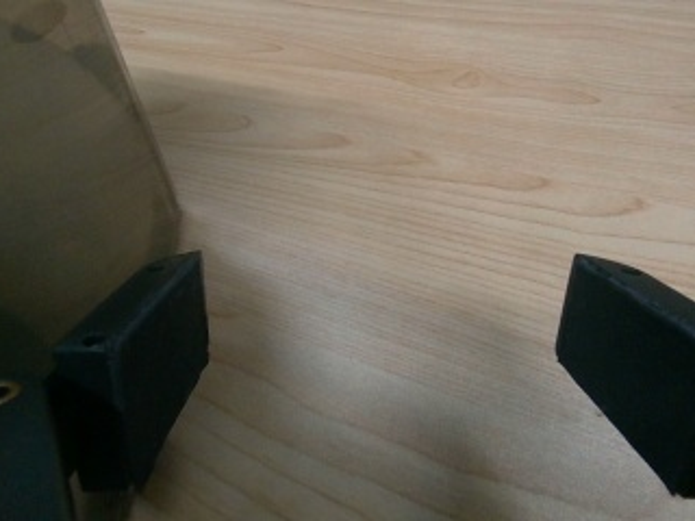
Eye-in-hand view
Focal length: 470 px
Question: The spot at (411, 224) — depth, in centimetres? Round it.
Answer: 18 centimetres.

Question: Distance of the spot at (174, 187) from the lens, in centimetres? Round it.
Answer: 20 centimetres.

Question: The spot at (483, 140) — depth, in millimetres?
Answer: 200 millimetres.

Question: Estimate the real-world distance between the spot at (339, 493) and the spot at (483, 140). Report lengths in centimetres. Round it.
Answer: 15 centimetres.

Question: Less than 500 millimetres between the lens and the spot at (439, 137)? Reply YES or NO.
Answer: YES.

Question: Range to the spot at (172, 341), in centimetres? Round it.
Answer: 8 centimetres.

